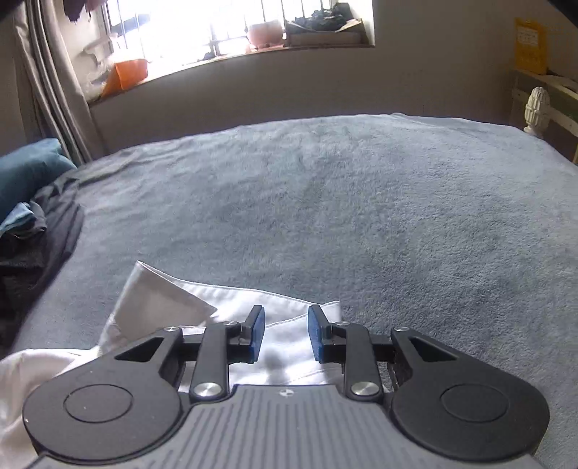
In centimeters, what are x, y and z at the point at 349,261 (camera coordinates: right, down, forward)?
(5.2, 1.0, 22.0)

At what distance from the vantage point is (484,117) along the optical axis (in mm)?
961

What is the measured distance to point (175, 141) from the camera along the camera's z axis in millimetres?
526

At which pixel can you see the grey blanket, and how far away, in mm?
(361,201), 276 mm

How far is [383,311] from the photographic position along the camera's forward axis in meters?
0.183

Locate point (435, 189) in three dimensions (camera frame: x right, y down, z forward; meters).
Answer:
(0.174, -0.069, 0.276)

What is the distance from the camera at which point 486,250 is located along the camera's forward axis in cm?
20.4

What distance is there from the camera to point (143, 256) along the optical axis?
26.0 centimetres

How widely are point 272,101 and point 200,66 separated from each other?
0.378m

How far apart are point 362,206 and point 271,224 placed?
3.78 inches

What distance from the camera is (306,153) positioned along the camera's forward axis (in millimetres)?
375

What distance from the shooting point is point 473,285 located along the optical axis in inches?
7.14

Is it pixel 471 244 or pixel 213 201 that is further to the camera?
pixel 213 201

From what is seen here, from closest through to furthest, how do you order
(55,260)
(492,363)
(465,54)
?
(492,363)
(55,260)
(465,54)

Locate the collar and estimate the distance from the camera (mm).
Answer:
(173, 307), 179 mm

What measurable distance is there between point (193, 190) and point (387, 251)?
257mm

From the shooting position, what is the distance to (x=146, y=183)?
39.0cm

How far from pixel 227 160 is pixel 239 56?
886 mm

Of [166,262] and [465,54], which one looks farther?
[465,54]
